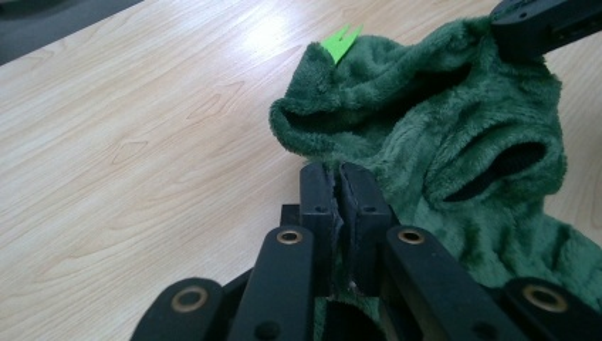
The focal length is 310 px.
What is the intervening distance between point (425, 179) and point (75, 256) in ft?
0.745

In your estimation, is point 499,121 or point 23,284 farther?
point 23,284

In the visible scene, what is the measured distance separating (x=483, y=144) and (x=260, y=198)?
14.5cm

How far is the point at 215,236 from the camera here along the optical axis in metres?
0.211

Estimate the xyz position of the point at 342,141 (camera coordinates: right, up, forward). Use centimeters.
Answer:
(2.1, 1.5, 15.3)

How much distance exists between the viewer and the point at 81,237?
21.4 centimetres

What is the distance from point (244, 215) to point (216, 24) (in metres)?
0.222

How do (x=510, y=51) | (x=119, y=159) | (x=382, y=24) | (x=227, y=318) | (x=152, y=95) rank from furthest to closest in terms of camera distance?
(x=382, y=24), (x=152, y=95), (x=119, y=159), (x=510, y=51), (x=227, y=318)

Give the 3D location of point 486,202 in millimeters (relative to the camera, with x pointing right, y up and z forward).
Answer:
(98, -17, 163)

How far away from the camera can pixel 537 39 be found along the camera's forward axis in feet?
0.400

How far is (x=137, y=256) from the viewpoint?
206 millimetres

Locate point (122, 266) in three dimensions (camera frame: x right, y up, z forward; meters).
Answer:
(-0.118, -0.063, 0.203)

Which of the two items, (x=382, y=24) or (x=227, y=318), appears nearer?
(x=227, y=318)

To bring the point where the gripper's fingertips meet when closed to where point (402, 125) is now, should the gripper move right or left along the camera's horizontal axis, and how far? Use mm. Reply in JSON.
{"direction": "right", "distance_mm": 36}

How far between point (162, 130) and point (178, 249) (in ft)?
0.349

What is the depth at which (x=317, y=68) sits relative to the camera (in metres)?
0.152

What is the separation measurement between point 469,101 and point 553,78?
0.145 feet

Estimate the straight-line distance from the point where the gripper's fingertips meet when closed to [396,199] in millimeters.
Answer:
33

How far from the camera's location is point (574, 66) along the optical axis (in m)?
0.278

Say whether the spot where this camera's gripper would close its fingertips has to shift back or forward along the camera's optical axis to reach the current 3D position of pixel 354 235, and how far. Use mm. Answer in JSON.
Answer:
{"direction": "back", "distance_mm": 32}

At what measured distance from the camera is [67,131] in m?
0.262

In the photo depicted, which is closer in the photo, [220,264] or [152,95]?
[220,264]

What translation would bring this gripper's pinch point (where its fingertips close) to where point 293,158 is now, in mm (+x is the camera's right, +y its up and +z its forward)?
(-16, 17, 128)

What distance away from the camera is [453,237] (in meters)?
0.160

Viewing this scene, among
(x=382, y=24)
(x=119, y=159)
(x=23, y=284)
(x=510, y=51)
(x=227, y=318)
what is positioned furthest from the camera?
(x=382, y=24)

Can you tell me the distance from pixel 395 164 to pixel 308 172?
3.9cm

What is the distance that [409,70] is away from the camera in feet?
0.492
